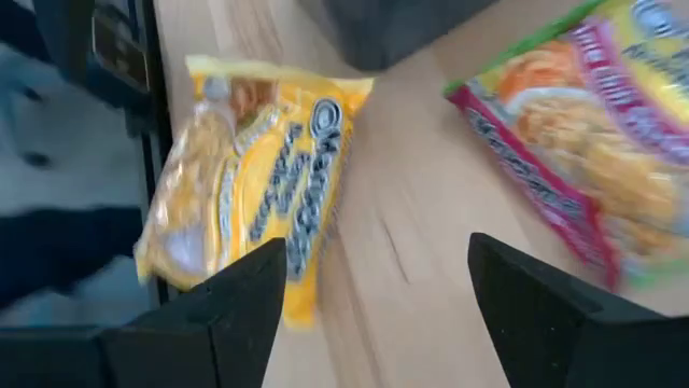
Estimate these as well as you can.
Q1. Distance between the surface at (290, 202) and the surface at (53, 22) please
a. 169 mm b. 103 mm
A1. a. 169 mm

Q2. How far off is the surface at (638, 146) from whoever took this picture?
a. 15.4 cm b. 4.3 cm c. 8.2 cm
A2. a. 15.4 cm

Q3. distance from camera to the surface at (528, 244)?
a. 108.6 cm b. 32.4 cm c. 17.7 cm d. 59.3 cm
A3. c. 17.7 cm

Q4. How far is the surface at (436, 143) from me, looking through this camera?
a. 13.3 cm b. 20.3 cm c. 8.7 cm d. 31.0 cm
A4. b. 20.3 cm

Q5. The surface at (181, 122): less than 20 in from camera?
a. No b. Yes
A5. b. Yes

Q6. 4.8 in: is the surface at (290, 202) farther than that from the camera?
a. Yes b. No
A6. a. Yes

